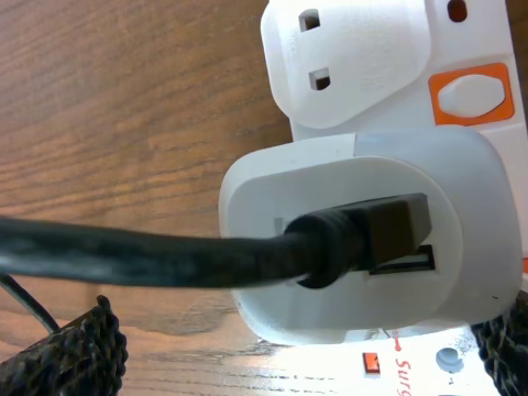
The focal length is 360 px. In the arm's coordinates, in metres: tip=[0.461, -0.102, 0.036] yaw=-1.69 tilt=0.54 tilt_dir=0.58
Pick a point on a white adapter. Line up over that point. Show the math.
White adapter: pixel (294, 179)
Spot straight below the gripper: (284, 327)
Error right in the picture ≈ 0.007 m
Error up in the picture ≈ 0.039 m
Picture right, in the arm's axes = (cos(yaw), sin(yaw)) = (cos(-1.69), sin(-1.69)) = (-0.119, -0.993)
Picture up, in the arm's axes = (-sin(yaw), cos(yaw)) = (0.993, -0.119)
Move = error right × picture right + error up × picture up = 0.007 × (-0.119, -0.993) + 0.039 × (0.993, -0.119) = (0.038, -0.012) m
Target = tip + move = (0.461, -0.102) + (0.038, -0.012) = (0.499, -0.114) m
Length of the move = √(0.038² + (-0.012)²) = 0.040 m
Already lined up (within 0.02 m)? 0.040 ≥ 0.02, so no
